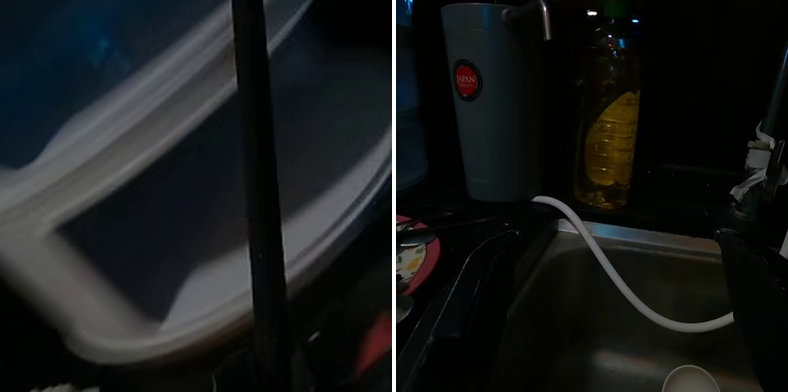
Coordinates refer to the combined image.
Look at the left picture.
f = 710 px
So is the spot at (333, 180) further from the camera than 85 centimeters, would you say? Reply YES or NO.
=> NO
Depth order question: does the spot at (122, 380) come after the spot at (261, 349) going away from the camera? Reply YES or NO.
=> YES
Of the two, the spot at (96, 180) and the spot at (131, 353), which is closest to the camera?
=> the spot at (96, 180)
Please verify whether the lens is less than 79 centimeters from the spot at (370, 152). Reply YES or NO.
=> YES
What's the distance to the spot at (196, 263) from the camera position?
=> approx. 36.7 centimeters
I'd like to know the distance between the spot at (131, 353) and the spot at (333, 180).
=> approx. 13.4 centimeters
